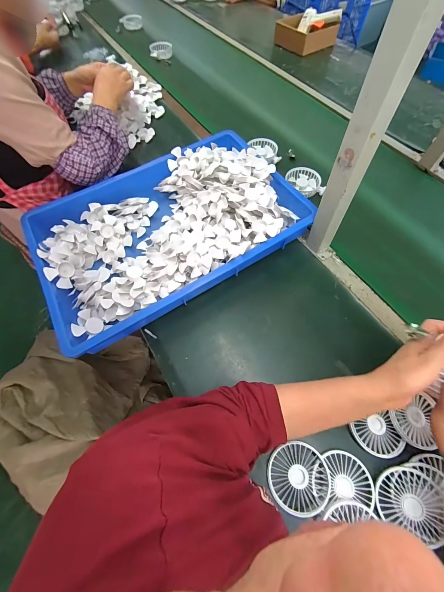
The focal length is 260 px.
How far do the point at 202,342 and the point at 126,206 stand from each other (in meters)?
0.382

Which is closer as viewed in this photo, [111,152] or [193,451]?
[193,451]

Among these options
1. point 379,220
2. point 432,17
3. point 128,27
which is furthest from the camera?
point 128,27

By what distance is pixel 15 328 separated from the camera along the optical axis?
1470 mm

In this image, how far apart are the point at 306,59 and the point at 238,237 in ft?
3.273

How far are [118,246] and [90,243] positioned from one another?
0.188 ft

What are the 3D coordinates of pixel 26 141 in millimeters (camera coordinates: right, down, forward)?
(-408, -324, 536)

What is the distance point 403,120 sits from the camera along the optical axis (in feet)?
2.536

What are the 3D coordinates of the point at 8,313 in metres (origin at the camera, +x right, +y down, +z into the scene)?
(-1.154, 0.089, 1.461)

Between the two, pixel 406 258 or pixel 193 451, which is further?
pixel 406 258

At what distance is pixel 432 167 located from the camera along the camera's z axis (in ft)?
2.231

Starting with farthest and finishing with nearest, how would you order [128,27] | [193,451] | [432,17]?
[128,27] → [432,17] → [193,451]

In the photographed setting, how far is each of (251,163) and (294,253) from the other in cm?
23.0

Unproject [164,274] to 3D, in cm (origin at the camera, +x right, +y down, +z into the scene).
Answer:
(-11.1, -4.5, 51.4)

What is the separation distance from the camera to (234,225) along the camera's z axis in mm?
546

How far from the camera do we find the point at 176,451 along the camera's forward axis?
0.201 meters

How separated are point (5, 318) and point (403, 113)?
6.505 ft

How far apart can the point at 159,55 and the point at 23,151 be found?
0.822 m

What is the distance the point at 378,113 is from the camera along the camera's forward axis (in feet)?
1.040

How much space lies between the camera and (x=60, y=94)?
2.519 ft

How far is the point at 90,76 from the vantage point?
699 mm

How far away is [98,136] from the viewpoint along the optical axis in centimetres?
62.3

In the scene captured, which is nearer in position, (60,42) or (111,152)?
(111,152)
